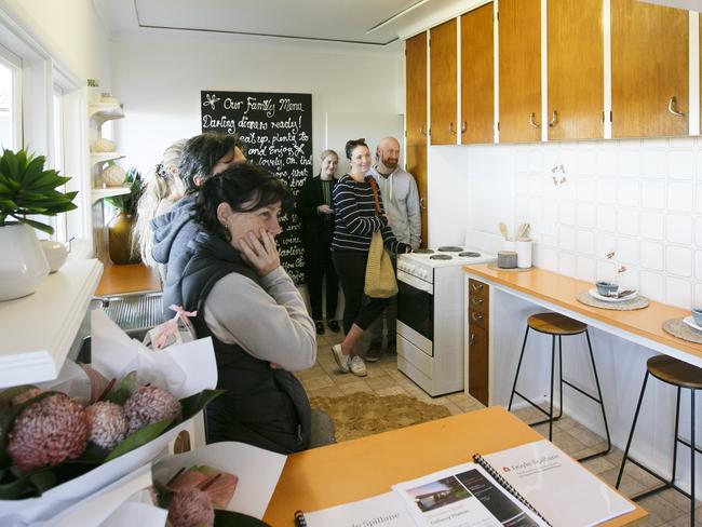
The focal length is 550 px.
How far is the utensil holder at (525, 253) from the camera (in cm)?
336.3
